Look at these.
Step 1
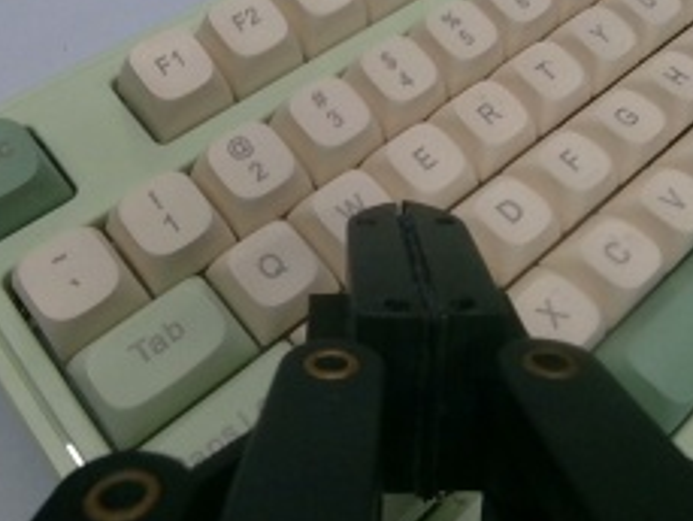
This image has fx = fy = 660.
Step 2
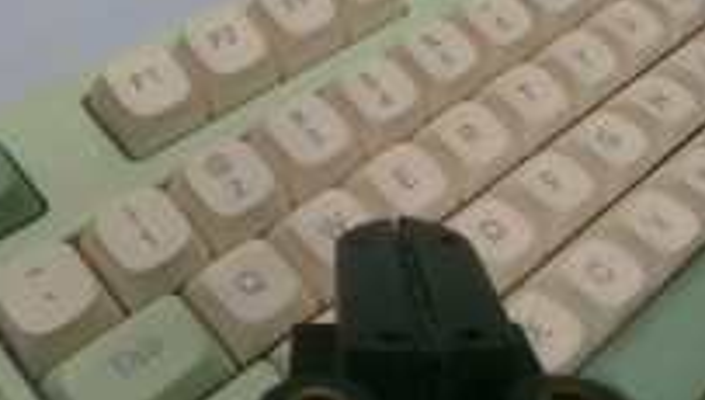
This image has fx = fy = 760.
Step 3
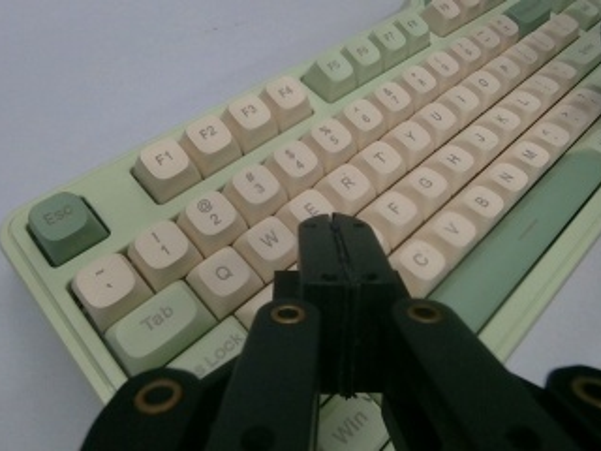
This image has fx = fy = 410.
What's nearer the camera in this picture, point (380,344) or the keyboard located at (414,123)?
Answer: point (380,344)
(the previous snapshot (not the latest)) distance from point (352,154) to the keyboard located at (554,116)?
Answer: 46 millimeters
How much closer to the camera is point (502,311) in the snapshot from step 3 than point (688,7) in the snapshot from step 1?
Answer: 26 millimeters
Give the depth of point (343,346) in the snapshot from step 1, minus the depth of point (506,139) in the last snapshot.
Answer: -104 millimeters
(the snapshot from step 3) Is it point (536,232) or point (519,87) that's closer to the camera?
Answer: point (536,232)
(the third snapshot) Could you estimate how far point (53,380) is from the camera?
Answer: 132 millimeters
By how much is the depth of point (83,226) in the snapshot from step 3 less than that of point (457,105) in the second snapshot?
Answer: 37 millimeters
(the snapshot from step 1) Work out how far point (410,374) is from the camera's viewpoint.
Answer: 78 millimeters
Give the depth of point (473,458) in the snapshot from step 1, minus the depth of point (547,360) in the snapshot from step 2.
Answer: -49 millimeters
